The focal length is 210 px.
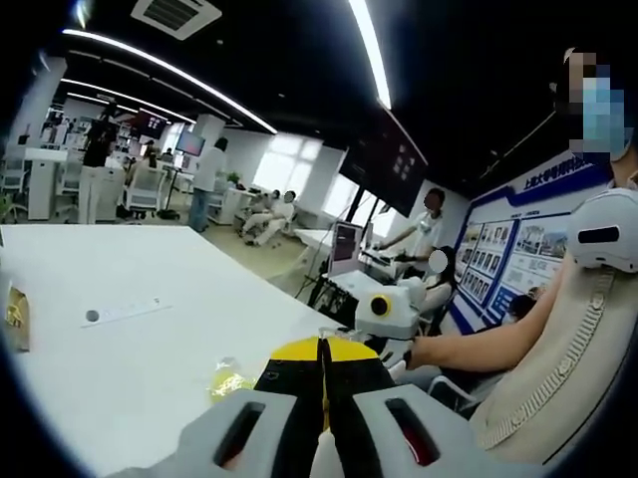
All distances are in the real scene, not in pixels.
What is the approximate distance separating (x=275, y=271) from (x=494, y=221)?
3.373 meters

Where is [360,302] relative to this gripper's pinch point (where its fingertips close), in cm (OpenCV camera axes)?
(4.8, 2.6, 12.5)

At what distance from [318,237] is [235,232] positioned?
2.331m

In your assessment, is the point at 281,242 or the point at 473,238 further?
the point at 281,242

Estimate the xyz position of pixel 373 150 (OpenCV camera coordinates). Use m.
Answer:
(0.194, -0.344, 0.750)

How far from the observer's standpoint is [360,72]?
6.930ft

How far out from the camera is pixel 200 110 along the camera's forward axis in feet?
15.252

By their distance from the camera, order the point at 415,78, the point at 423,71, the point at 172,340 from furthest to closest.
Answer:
the point at 415,78
the point at 423,71
the point at 172,340

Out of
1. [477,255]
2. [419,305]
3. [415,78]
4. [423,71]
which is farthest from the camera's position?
[477,255]

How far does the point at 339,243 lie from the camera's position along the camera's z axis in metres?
0.928

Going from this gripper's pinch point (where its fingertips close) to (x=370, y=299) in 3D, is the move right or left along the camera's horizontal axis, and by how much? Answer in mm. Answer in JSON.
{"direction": "right", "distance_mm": 59}

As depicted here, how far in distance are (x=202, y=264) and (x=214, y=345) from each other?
17.35 inches

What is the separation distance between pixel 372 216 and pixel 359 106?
94.37 inches

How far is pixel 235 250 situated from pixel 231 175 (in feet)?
6.693

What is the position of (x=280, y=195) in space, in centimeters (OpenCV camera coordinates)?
(-97.9, -102.4, 475.0)

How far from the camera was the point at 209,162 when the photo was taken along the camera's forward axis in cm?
283.5

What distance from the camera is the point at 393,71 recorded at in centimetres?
170.8

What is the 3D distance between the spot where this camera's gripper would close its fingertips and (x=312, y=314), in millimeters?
667

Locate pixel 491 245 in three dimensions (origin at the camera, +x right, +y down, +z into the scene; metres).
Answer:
(2.323, 0.076, 2.223)

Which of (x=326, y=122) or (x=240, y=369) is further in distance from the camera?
(x=326, y=122)

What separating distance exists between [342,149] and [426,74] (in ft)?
11.669

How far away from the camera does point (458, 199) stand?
4019 millimetres

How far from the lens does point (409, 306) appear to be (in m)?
0.221

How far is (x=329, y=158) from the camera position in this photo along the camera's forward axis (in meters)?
5.065

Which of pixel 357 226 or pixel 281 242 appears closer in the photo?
pixel 357 226

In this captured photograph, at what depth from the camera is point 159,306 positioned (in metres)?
0.418

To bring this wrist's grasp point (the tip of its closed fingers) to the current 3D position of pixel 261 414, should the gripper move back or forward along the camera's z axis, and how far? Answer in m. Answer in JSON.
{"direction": "back", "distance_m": 0.081}
